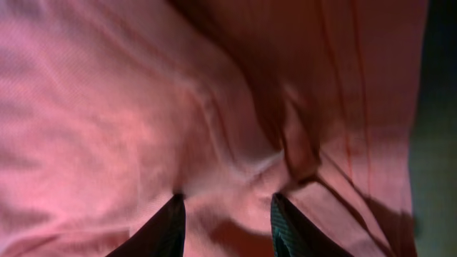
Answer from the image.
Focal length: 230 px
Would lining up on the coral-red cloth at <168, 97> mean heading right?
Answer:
No.
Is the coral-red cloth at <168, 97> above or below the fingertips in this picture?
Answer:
Above.
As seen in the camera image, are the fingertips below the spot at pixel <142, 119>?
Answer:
Yes.
